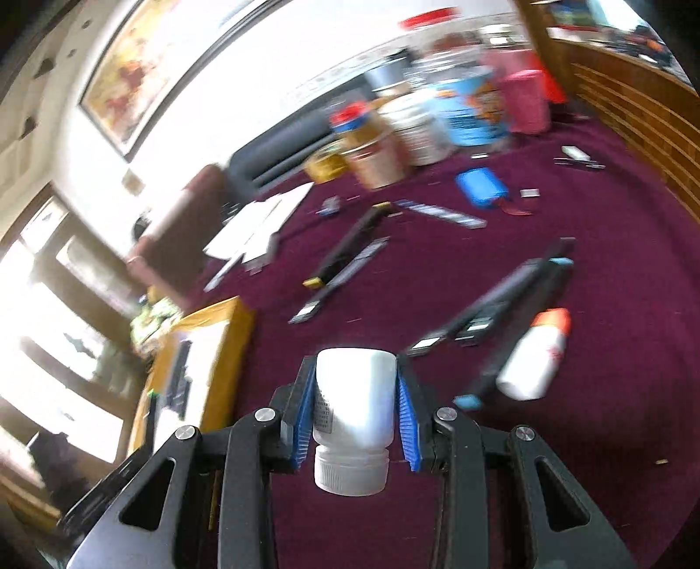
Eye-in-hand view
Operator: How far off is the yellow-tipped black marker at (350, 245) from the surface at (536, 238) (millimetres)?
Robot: It's about 219mm.
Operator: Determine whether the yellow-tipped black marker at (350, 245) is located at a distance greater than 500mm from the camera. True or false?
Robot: False.
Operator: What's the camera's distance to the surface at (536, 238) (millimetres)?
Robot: 213mm.
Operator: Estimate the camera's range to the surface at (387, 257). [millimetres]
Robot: I'd estimate 303mm.
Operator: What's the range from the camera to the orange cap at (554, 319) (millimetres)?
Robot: It's 150mm away.
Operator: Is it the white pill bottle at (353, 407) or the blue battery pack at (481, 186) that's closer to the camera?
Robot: The white pill bottle is nearer.
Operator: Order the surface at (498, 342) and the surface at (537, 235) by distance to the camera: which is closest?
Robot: The surface at (498, 342), I think.
